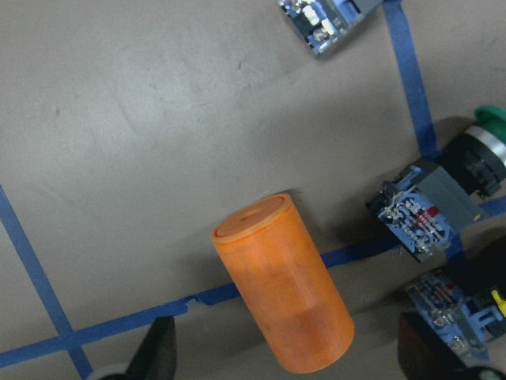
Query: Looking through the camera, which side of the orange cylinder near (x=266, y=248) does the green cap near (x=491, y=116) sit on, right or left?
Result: Right.
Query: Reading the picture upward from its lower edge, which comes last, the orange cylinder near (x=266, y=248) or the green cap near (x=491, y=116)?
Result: The green cap.
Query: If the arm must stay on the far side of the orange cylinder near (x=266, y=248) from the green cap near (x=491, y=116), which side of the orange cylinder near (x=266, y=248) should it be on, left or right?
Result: Left.
